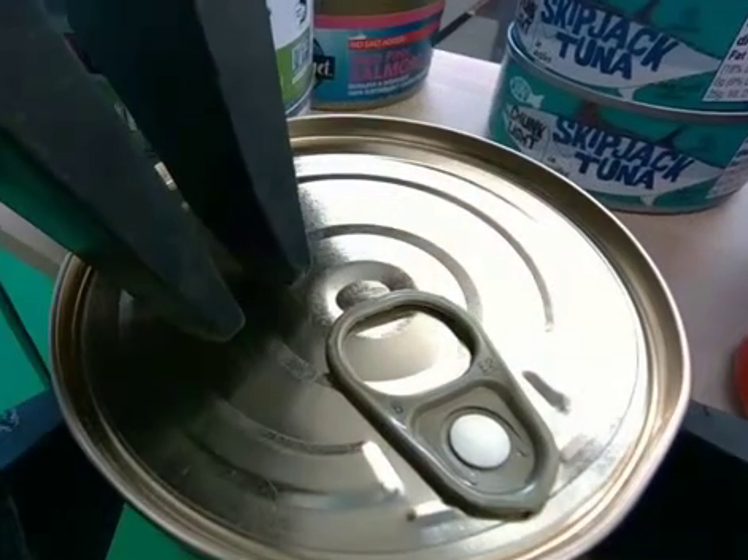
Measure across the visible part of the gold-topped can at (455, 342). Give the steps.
Real size: about 9.0 cm
Endpoints: (51, 342), (683, 342)
Apparent size = 683 - 51 = 632 px
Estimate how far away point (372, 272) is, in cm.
8.4
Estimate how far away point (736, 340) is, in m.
0.12
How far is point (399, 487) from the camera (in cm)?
6.4
